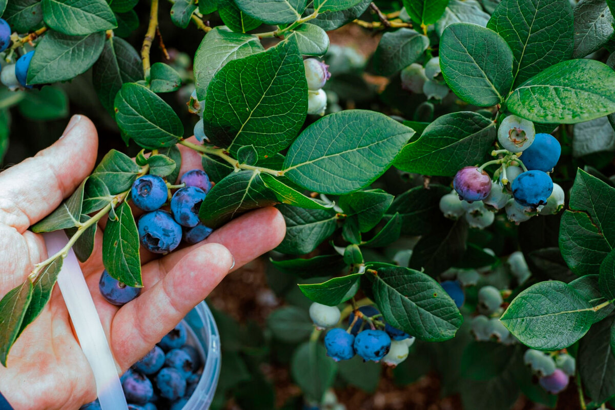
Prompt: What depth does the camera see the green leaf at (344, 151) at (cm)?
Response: 24.6 centimetres

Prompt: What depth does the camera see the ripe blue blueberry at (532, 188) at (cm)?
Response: 24.1 centimetres

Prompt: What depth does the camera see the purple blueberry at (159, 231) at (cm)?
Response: 27.4 centimetres

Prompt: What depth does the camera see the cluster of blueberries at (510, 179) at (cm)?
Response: 25.6 centimetres

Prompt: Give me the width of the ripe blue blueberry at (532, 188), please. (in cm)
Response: 1.5 centimetres

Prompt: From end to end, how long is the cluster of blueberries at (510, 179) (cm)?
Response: 4.9 centimetres

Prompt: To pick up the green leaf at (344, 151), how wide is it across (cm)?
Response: 2.9 centimetres

